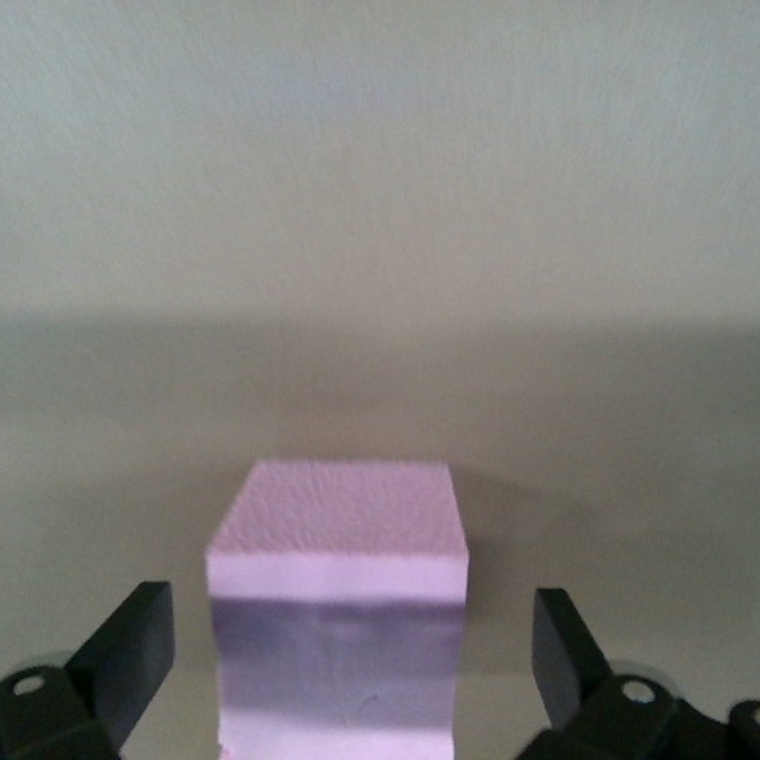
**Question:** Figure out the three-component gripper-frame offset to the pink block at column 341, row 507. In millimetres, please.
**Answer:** You'd move 3mm to the left, 31mm up and 2mm back.

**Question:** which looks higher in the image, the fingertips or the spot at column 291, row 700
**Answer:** The fingertips are higher in the image.

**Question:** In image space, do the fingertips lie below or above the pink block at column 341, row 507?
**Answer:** The fingertips appear below the pink block at column 341, row 507 in the photo.

